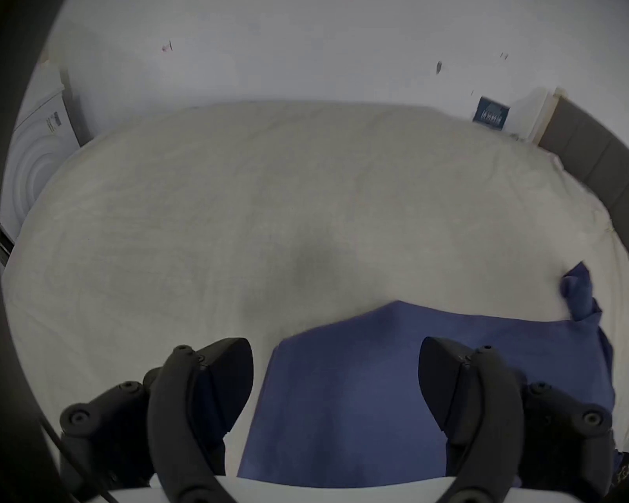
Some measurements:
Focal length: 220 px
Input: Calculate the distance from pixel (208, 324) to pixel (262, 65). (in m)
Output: roughly 0.785 m
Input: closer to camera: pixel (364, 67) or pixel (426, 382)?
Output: pixel (426, 382)
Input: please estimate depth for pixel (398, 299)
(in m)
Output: roughly 0.210 m
